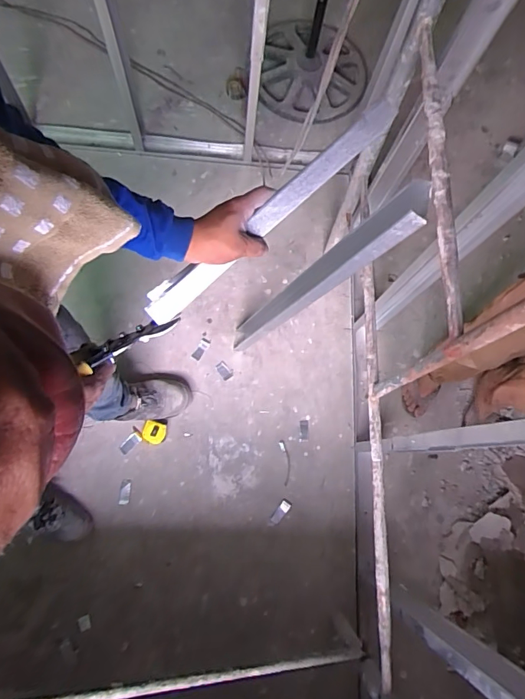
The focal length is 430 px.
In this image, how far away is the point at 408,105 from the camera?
1.11 meters

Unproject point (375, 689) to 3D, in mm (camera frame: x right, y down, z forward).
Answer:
(218, 657, 835)

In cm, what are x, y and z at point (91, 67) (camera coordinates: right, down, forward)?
(-64.8, -107.1, 164.3)

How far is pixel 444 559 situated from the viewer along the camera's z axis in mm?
1276

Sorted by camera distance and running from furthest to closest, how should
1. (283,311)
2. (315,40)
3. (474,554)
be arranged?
(315,40) → (474,554) → (283,311)

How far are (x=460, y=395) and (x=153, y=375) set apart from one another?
1005 millimetres

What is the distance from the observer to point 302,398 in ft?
4.64

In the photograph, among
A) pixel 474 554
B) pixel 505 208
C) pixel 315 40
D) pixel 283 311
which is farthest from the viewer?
pixel 315 40

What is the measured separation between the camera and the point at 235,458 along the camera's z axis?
1.38 metres

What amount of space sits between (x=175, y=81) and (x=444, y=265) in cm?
150.0

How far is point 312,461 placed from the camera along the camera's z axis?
1369mm

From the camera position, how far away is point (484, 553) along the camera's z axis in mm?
1244

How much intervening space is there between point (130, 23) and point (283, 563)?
207.7 cm

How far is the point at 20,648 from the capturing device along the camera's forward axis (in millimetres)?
1311

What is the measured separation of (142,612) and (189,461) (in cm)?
49.2

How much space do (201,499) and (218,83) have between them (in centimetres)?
151.7

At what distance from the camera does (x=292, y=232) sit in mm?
1533

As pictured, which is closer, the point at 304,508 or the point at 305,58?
the point at 304,508

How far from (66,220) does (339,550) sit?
4.213 feet

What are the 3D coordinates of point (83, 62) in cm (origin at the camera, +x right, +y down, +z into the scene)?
(-68.2, -109.6, 165.0)

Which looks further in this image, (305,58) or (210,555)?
(305,58)

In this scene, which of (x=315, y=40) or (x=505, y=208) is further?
(x=315, y=40)

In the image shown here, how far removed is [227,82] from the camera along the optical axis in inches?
65.13
